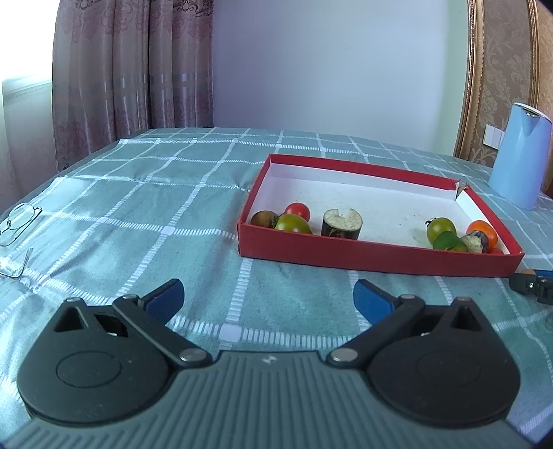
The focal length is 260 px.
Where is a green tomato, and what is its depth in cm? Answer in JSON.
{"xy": [289, 222], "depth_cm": 21.4}
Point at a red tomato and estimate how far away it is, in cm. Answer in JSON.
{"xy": [296, 206], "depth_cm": 25.2}
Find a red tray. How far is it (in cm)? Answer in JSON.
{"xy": [394, 201], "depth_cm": 32.3}
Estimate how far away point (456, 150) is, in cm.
84.2
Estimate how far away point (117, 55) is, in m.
0.631
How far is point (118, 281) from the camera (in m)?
0.180
